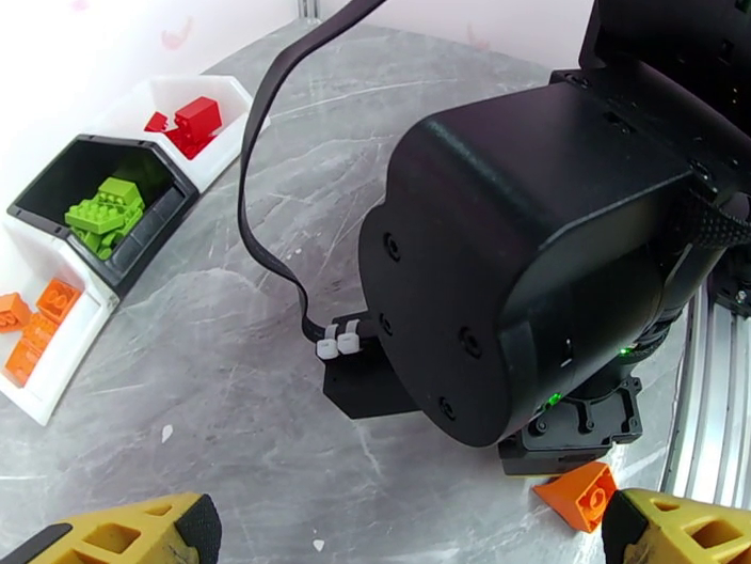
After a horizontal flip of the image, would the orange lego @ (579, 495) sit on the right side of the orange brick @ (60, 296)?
no
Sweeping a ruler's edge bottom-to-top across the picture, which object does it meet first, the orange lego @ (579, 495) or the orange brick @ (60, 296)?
the orange lego
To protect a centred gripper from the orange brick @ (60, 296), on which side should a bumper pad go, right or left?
left
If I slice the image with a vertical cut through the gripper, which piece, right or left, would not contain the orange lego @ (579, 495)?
left
